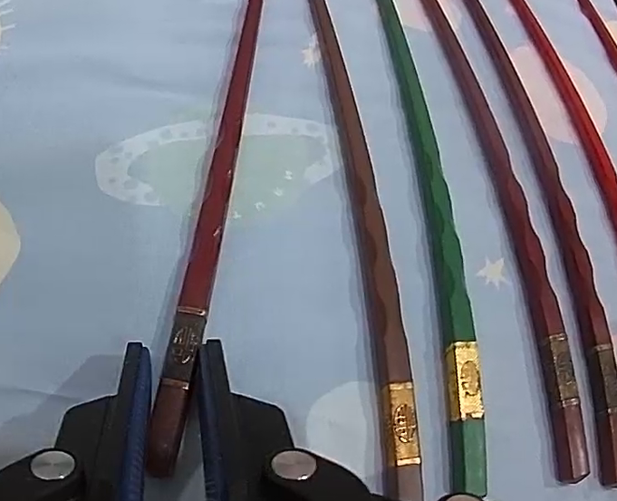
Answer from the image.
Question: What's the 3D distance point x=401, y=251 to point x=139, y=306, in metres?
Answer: Roughly 0.071 metres in a straight line.

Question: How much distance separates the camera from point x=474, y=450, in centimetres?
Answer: Maybe 12.8 centimetres.

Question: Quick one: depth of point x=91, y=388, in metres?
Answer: Roughly 0.120 metres.

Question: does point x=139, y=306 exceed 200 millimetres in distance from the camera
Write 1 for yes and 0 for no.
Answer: 0

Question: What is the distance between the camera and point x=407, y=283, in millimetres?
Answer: That's 149 millimetres.

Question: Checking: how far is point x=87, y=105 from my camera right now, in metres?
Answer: 0.158 metres or so.

